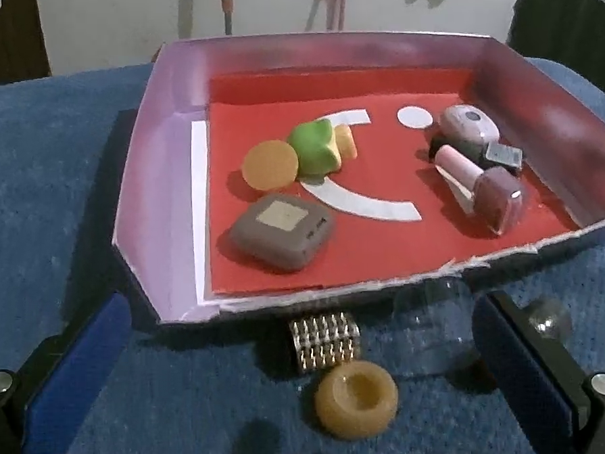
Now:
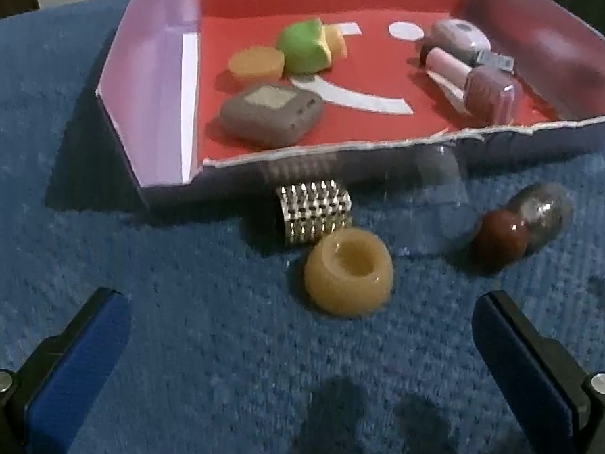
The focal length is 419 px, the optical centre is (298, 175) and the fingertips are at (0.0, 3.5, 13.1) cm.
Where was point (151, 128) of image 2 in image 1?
[163, 243]
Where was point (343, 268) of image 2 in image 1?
[351, 401]
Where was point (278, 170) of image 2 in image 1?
[290, 310]
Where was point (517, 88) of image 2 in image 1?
[524, 190]
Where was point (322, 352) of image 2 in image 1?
out of view
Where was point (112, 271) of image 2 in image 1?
[134, 393]
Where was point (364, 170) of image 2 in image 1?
[372, 298]
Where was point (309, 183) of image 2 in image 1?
[319, 316]
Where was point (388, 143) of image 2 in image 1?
[397, 281]
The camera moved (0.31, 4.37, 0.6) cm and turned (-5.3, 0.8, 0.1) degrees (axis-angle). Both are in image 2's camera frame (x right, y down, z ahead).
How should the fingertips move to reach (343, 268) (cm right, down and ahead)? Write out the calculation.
Same point in image 1: (351, 401)
Lens distortion: too large to triangulate
Estimated depth ≈ 16.0 cm
Right of the camera = (x - centre x) * depth / focal length = (343 - 298) * 16.0 / 419 = 1.7 cm
Down from the camera = (y - centre y) * depth / focal length = (268 - 175) * 16.0 / 419 = 3.6 cm
From the fingertips = (right, down, depth) - fingertips = (1.7, 3.6, 16.0) - (0.0, 3.5, 13.1) = (1.7, 0.1, 2.9) cm
Between the fingers? no
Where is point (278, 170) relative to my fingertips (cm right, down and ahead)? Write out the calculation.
Same point in image 1: (290, 310)
Lens distortion: small
Without the rotation = (290, 310) rotated by (5.3, -0.8, -0.1) degrees = (285, 268)
Disparity in y = 268 - 170 = 98 px
Pixels from centre = 268 - 175 = 93 px
Depth = (focal length * move down - pixels from centre * move ahead) / disparity = (419 * 4.37 - 93 * 0.6) / 98 = (1831.03 - 55.8) / 98 = 1775.23 / 98 = 18.1 cm
Right of the camera = (x - centre x) * depth / focal length = (278 - 298) * 18.1 / 419 = -0.9 cm
Down from the camera = (y - centre y) * depth / focal length = (170 - 175) * 18.1 / 419 = -0.2 cm
From the fingertips = (right, down, depth) - fingertips = (-0.9, -0.2, 18.1) - (0.0, 3.5, 13.1) = (-0.9, -3.7, 5.0) cm
Between the fingers? no
